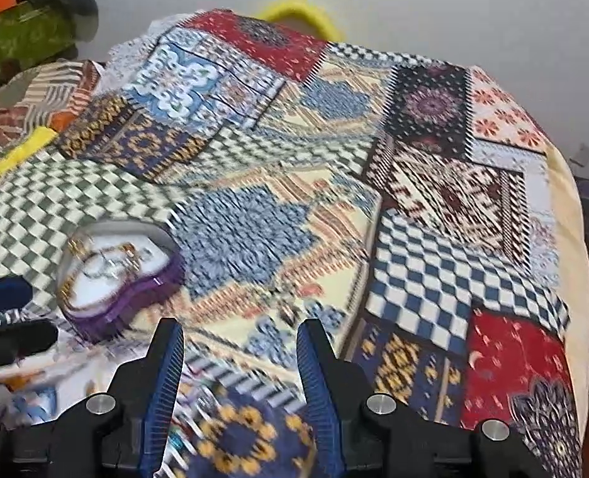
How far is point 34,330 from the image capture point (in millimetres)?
131

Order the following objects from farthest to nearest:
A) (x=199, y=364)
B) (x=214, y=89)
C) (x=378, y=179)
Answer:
(x=214, y=89) > (x=378, y=179) > (x=199, y=364)

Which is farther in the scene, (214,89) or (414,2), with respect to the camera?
(414,2)

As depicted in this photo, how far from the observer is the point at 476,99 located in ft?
1.923

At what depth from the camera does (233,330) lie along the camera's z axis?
23.6cm

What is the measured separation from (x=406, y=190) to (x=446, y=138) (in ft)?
0.703

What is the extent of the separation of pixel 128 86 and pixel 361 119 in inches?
13.77

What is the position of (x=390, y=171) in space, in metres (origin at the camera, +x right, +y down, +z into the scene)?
(0.109, -0.075, 0.424)

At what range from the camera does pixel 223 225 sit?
1.076ft

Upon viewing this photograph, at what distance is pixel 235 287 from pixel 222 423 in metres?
0.105

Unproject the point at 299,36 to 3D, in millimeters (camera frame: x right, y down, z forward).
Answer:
(23, -420, 732)

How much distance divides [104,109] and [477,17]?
4.004 feet

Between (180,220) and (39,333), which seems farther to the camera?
(180,220)

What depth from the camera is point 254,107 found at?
0.554 meters

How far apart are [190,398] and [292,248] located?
0.145m

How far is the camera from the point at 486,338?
26.8 cm

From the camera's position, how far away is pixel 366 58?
704mm

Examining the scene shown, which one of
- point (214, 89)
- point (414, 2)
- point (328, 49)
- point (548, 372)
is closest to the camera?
point (548, 372)

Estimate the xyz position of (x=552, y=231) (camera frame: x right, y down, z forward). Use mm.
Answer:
(344, -9, 433)

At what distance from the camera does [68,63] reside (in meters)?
0.880

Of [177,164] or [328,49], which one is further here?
[328,49]

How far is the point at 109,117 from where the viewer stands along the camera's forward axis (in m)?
0.457

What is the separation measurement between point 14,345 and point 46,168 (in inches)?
13.33
